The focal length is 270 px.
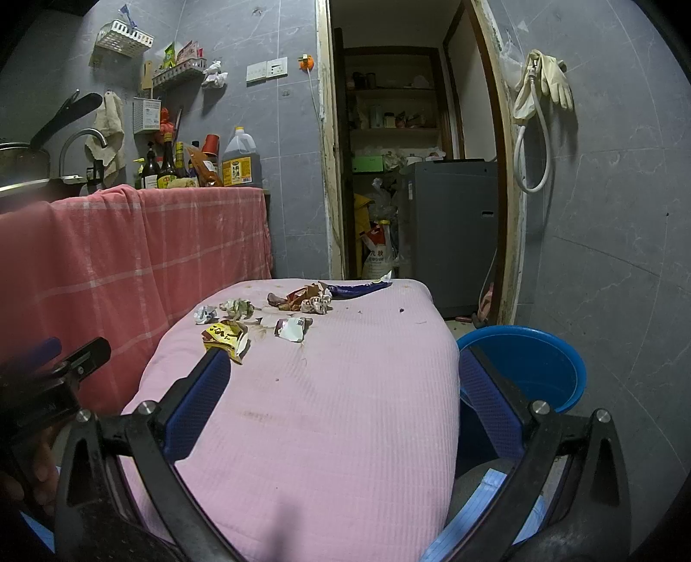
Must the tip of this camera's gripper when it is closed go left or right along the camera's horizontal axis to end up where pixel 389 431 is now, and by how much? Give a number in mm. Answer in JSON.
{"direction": "right", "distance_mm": 41}

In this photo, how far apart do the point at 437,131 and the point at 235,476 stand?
7.652 ft

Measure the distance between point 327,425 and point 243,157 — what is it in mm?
861

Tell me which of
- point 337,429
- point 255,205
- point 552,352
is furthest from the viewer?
point 255,205

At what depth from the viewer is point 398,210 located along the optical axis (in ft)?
5.482

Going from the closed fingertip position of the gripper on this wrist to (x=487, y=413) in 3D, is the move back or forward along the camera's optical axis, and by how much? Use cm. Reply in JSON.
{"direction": "back", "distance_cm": 5.5}

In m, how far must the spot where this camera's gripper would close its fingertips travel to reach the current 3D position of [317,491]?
0.124

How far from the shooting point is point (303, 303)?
41.1 centimetres

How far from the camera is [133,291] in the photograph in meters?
0.322

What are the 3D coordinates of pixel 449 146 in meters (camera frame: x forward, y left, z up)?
(1.804, -0.868, 1.019)

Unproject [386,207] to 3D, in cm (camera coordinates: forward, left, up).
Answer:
(184.1, -33.1, 48.2)

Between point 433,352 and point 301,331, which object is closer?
point 433,352

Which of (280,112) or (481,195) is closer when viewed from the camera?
(280,112)

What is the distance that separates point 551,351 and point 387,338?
363 millimetres

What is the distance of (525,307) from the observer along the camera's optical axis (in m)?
0.898

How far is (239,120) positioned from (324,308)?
845 millimetres

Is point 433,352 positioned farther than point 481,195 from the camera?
No

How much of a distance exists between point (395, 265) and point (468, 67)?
154.1cm

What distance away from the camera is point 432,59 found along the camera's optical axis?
160.5 centimetres

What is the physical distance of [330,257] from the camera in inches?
37.86

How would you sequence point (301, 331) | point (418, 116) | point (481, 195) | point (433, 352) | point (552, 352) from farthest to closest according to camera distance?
point (418, 116), point (481, 195), point (552, 352), point (301, 331), point (433, 352)

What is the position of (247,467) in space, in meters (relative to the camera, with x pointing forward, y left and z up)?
(0.160, 0.074, -0.154)

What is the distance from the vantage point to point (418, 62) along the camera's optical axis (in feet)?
5.473

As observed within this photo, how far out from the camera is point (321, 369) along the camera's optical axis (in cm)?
27.8

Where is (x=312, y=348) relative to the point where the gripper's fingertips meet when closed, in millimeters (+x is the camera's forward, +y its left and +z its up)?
(186, 36, -54)

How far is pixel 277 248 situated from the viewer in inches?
37.84

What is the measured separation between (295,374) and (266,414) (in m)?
0.061
